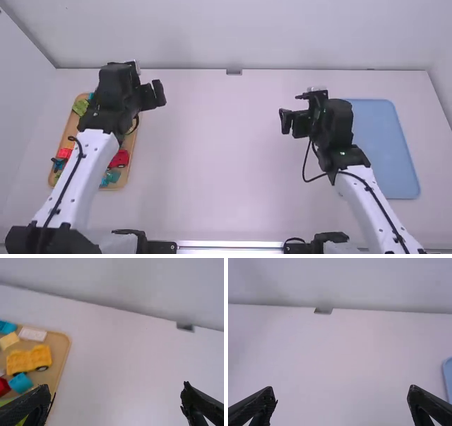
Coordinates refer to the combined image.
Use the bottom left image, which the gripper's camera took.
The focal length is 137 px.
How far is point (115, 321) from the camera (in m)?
0.44
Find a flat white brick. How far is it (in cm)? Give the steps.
Position in the image: (32, 334)
Endpoints: (20, 332), (46, 336)
Apparent span = sqrt((46 - 20)^2 + (336 - 332)^2) = 26 px
Actual span ≈ 6.8 cm
Distance = focal length * actual span / apparent span = 137 * 6.8 / 26 = 35.8 cm
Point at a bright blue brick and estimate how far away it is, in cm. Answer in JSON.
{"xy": [6, 327], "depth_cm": 34.9}
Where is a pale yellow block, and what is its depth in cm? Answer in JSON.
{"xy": [8, 341], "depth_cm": 33.4}
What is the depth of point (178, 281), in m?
0.37
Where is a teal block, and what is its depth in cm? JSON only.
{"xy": [21, 383], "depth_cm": 29.2}
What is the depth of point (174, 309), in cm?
45.5
